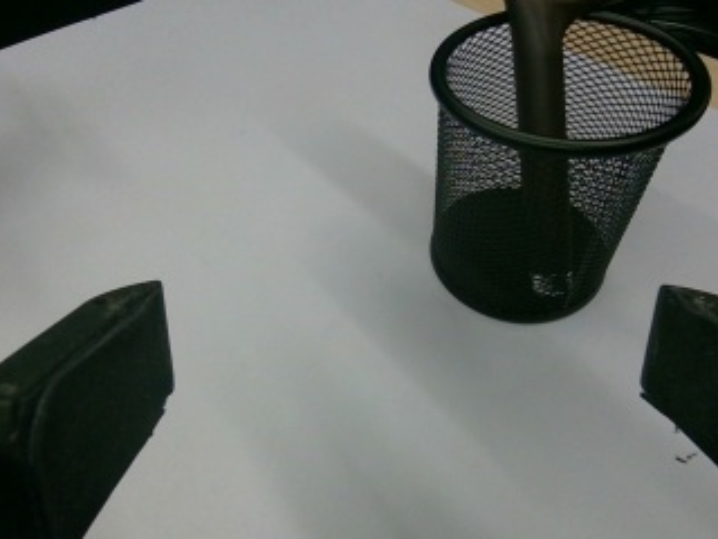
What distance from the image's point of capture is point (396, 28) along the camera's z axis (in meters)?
0.397

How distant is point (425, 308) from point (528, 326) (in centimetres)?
4.6

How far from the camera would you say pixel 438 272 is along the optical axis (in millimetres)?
235

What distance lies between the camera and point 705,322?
7.6cm

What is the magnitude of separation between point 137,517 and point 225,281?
110 mm

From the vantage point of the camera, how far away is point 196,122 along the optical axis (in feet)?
1.104

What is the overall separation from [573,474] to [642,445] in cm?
3.0

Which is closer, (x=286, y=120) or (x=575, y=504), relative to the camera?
(x=575, y=504)

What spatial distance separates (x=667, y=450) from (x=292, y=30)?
1.289 ft

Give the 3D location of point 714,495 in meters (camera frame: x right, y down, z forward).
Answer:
(0.125, 0.079, 0.169)

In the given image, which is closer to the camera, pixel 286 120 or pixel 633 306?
pixel 633 306

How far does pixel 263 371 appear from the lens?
0.214 m

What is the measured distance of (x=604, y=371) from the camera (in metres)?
0.200

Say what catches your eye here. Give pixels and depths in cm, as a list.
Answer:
- cup [550, 169]: 15.0 cm

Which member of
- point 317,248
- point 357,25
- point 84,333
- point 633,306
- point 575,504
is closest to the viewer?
point 84,333

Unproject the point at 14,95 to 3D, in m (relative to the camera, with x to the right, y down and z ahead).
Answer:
(-0.267, -0.135, 0.379)

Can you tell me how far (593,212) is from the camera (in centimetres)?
16.5

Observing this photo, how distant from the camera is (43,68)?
0.402 meters
